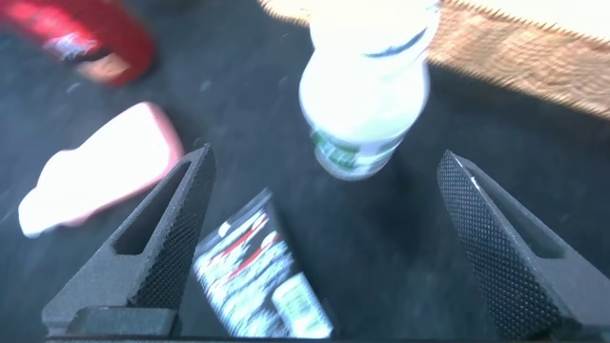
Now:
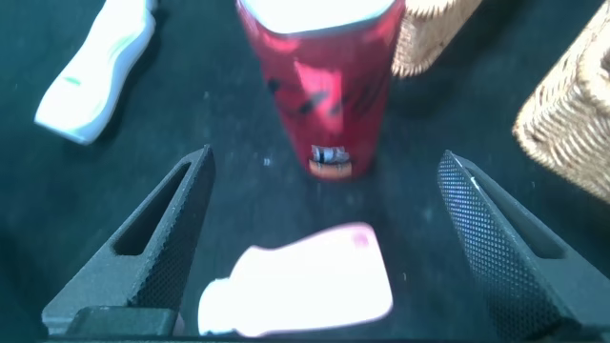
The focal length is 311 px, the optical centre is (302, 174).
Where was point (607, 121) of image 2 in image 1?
out of view
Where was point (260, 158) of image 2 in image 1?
[65, 85]
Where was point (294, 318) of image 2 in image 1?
[97, 190]
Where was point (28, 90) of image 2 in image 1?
out of view
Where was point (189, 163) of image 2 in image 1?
on the gripper
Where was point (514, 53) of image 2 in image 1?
out of view
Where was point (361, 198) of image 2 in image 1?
[151, 89]
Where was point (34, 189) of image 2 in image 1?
out of view
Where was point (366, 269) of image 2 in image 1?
[143, 133]
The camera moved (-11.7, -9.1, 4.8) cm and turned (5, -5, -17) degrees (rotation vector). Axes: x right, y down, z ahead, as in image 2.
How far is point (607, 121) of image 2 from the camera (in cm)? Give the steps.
In image 1: out of view, so can't triangulate
Estimated depth: about 15.1 cm
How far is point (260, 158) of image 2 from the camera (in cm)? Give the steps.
In image 1: (65, 85)
Lens distortion: small
Without the rotation = (65, 85) rotated by (-5, 5, 17) degrees = (140, 62)
Shift in x = 140 - 260 = -120 px
Pixels from centre = 140 - 302 = -162 px
Depth = (focal length * move right - pixels from centre * move ahead) / shift = (311 * (-11.7) - (-162) * 4.8) / (-120) = (-3638.7 - (-777.6)) / (-120) = -2861.1 / (-120) = 23.8 cm
